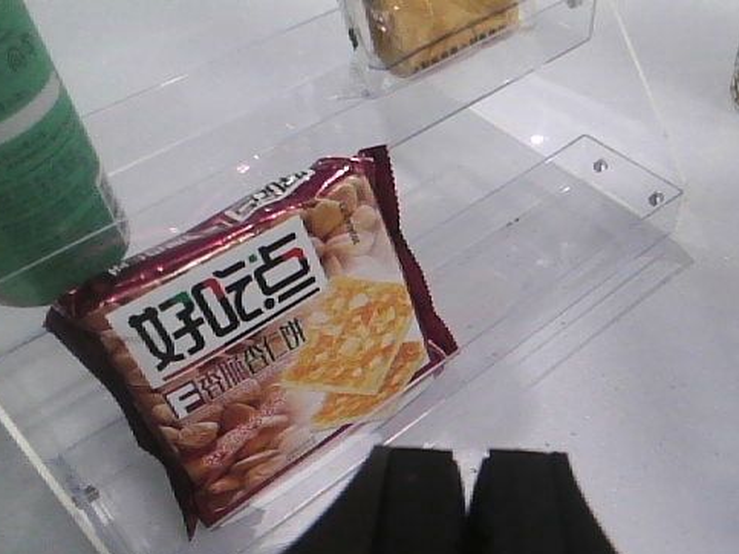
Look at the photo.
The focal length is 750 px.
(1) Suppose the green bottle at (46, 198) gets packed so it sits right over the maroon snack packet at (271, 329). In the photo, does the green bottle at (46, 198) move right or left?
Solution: Right.
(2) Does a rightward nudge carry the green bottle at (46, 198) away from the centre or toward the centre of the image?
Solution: Toward the centre.
